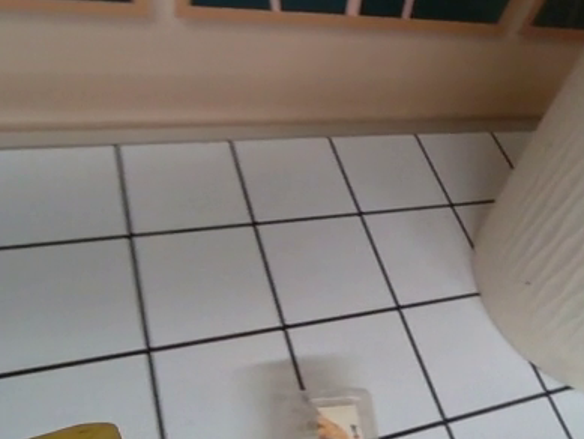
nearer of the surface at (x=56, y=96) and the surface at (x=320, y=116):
the surface at (x=56, y=96)
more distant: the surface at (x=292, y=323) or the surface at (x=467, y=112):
the surface at (x=467, y=112)
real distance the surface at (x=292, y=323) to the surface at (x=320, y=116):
25.2 cm
